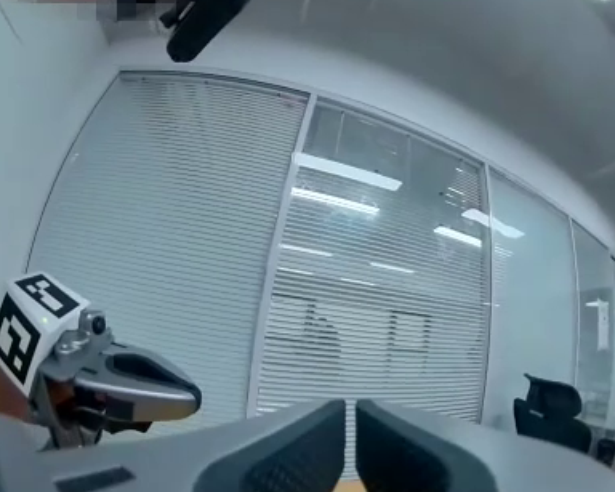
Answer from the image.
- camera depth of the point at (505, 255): 112.6 centimetres
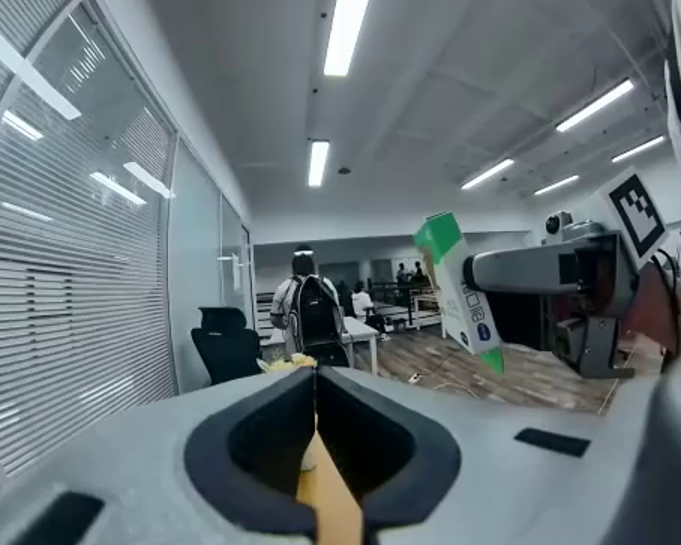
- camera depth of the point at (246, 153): 339.6 centimetres
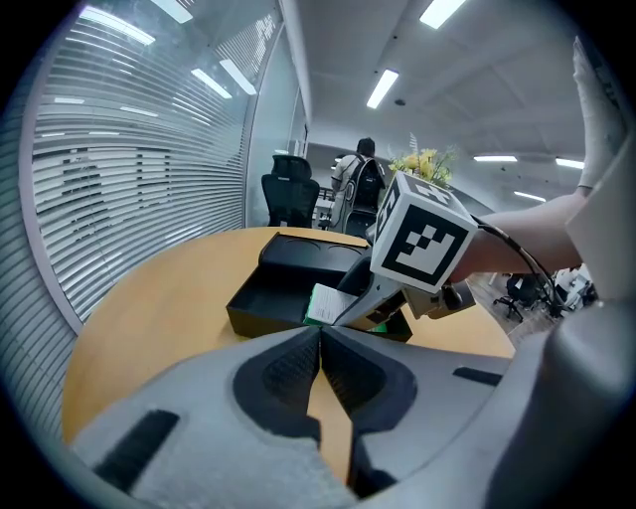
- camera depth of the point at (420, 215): 9.0 centimetres
